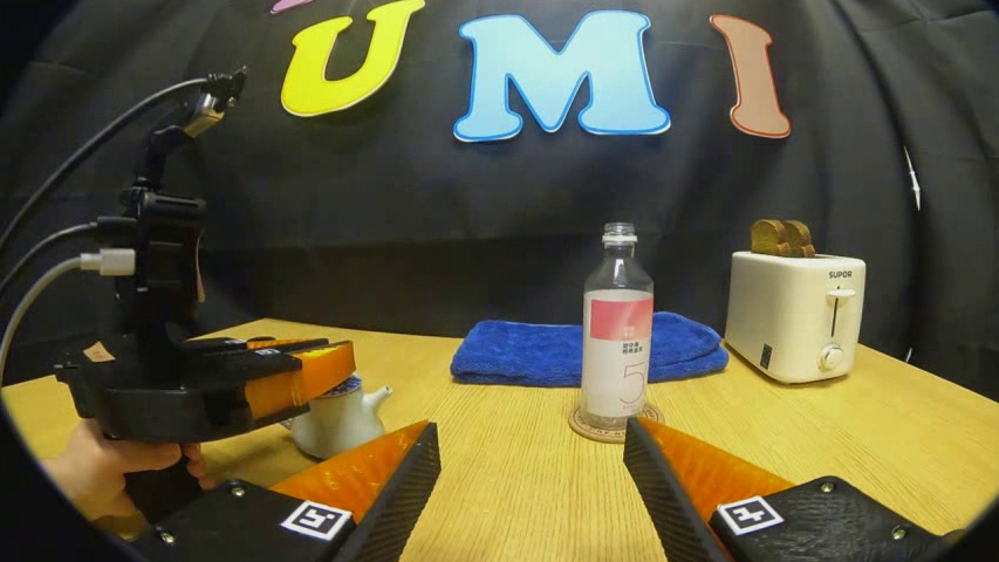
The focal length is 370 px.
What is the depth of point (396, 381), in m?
0.400
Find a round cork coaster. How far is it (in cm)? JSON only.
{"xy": [600, 433], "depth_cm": 27.9}
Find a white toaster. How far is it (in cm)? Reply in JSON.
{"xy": [796, 316], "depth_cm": 31.4}
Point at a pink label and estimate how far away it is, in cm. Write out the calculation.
Position in the image: (616, 327)
Endpoints: (589, 320), (651, 318)
Size in the image = sqrt((651 - 589)^2 + (320 - 318)^2) = 62 px
Actual size: about 4.8 cm
Distance from the camera = focal length * actual size / size in the image = 370 * 4.8 / 62 = 28.6 cm
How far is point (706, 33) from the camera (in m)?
0.515
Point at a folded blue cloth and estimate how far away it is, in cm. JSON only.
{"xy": [548, 351], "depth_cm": 43.4}
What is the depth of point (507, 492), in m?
0.208
